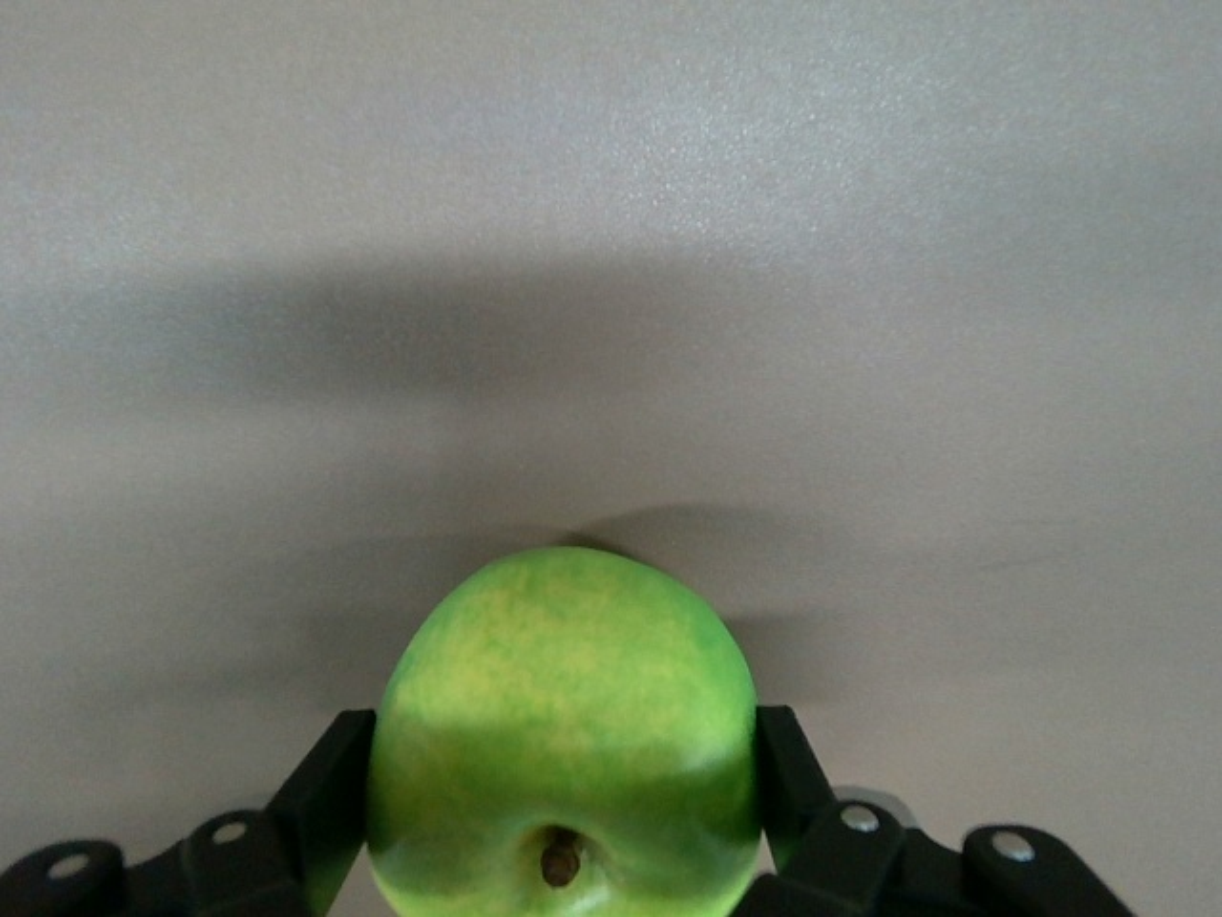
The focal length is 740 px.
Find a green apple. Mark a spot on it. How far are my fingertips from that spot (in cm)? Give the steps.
Where the fingertips would meet: at (567, 730), depth ≈ 16.4 cm
Green apple: at (562, 763), depth ≈ 12.6 cm
Ahead = object depth − fingertip depth = 12.6 − 16.4 = -3.8 cm
Right of the fingertips ≈ 0.2 cm
Down from the fingertips ≈ -0.8 cm
Total distance = √(ahead² + right² + down²) = √((-3.8)² + 0.2² + (-0.8)²) = 3.9 cm
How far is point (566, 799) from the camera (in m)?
0.13
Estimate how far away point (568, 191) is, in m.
0.16
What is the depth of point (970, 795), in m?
0.20
